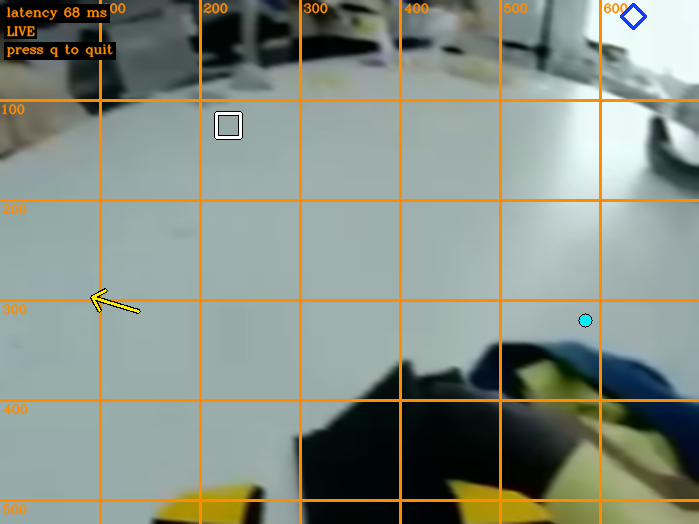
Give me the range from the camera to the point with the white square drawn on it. 59.2 centimetres
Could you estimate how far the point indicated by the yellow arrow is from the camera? 26.7 centimetres
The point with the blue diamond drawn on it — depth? 331.7 centimetres
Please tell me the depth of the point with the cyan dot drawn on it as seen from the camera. 26.6 centimetres
